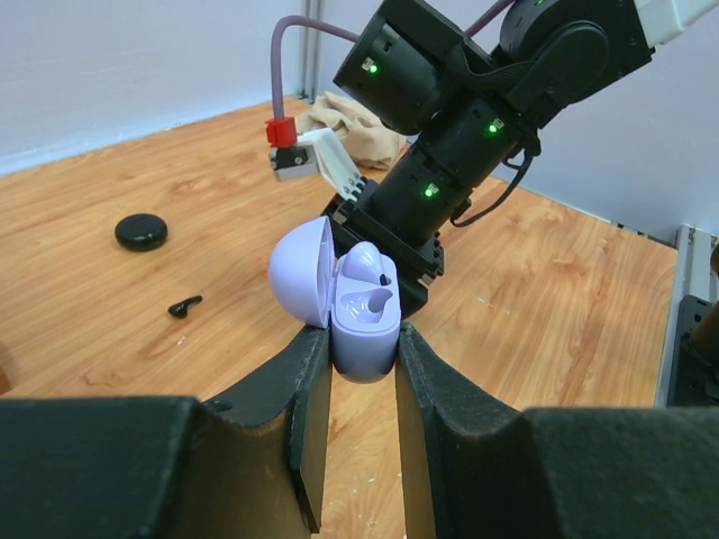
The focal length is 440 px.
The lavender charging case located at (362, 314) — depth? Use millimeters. roughly 128 millimeters
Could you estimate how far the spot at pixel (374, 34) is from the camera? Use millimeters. roughly 248 millimeters
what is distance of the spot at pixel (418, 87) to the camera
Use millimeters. roughly 260 millimeters
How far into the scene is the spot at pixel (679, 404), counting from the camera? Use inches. roughly 14.7 inches
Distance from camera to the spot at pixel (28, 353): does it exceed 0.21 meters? yes
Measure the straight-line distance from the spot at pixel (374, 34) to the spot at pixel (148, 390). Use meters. roughly 0.289 meters
